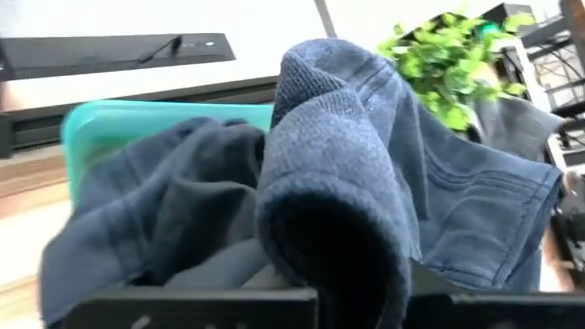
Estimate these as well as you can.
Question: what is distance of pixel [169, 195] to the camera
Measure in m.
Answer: Roughly 0.159 m from the viewpoint.

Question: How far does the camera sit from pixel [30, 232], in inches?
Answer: About 8.1 in.

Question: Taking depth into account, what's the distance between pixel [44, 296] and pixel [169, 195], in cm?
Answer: Around 6.2 cm.

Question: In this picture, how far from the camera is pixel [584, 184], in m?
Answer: It's 0.631 m away.

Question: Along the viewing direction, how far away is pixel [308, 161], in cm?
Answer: That's 6.8 cm.

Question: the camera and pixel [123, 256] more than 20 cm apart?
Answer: No.

